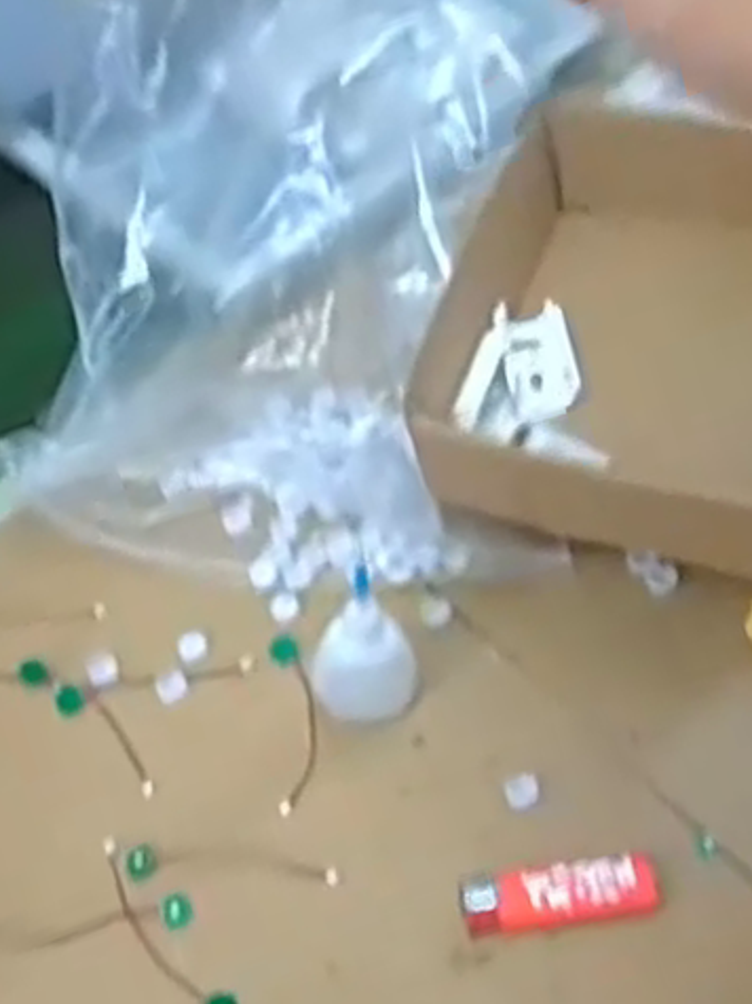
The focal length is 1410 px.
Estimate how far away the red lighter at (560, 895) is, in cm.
59.0
